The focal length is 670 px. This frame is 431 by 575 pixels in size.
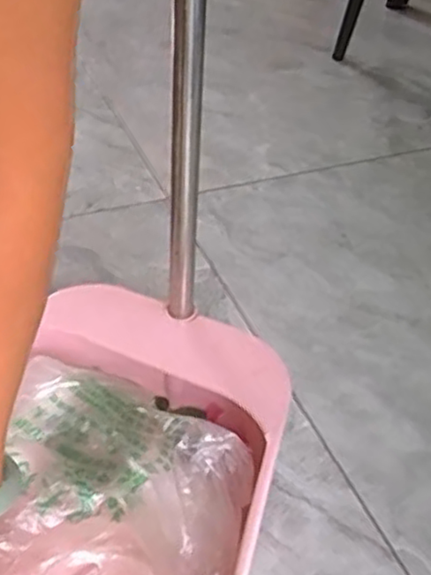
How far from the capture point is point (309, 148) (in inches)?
38.15

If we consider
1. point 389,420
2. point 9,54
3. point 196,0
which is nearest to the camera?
point 9,54

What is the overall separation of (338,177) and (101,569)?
1.967 feet

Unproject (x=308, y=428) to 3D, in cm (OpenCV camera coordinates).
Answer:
(7.9, 11.9, 58.8)

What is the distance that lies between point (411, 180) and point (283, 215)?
210mm

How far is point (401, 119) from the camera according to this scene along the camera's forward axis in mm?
1059

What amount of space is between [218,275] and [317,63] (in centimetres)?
64.0

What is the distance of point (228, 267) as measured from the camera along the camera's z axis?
737 millimetres

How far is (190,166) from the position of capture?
0.43 m

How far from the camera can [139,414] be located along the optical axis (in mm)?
472

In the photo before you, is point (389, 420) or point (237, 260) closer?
point (389, 420)

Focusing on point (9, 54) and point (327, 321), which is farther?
point (327, 321)

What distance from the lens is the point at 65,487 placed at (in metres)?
0.43

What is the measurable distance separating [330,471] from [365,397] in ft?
0.28

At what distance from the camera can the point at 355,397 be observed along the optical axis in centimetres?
62.0

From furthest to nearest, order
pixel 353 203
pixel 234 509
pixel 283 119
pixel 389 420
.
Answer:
pixel 283 119, pixel 353 203, pixel 389 420, pixel 234 509

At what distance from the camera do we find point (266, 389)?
0.47 metres

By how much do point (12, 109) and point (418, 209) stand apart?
71.3 centimetres

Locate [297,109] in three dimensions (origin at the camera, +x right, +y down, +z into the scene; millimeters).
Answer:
(130, -283, 1064)

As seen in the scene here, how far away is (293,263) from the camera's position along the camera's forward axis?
0.75 m

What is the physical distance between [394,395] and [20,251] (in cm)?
45.6

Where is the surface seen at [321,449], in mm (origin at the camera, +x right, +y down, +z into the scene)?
(88, 133, 575)

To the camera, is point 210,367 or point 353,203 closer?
point 210,367
